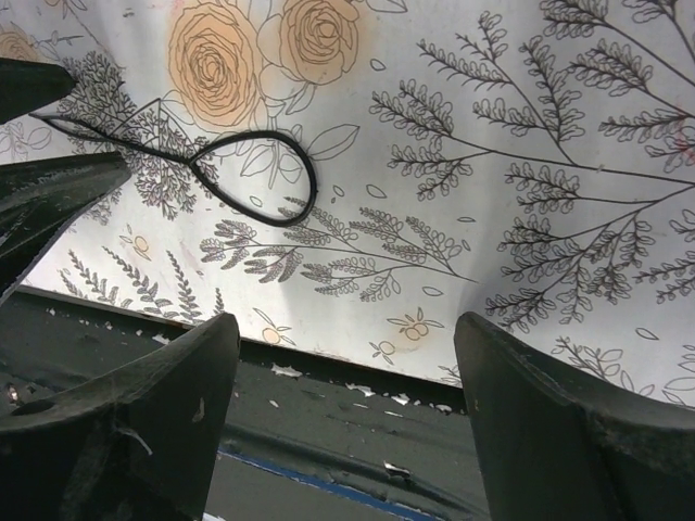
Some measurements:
<question>From where this photo was taken, how far away is point (616,390)? (in mm) Return JSON.</question>
<answer>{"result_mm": 85}</answer>
<question>From where this photo was taken, how far away is point (641,34)? (in mm) Return JSON.</question>
<answer>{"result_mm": 104}</answer>
<question>From where this photo was taken, how far away is point (515,126)? (in mm) Return JSON.</question>
<answer>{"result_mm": 122}</answer>
<question>From where this photo was taken, how far away is point (156,127)? (in mm) Return JSON.</question>
<answer>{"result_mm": 179}</answer>
<question>From where this photo was taken, how far away is point (546,191)? (in mm) Return JSON.</question>
<answer>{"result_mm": 125}</answer>
